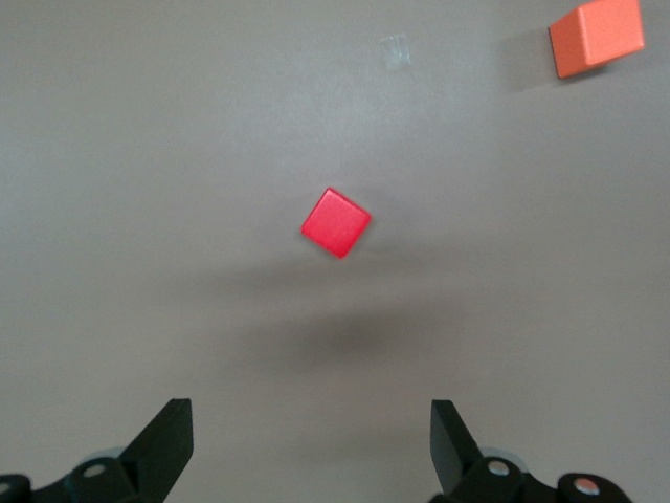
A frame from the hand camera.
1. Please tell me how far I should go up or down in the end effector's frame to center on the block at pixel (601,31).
up: 0.237m
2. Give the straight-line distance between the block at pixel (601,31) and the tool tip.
0.390m
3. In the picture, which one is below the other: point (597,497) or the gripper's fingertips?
point (597,497)
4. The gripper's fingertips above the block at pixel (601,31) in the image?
no
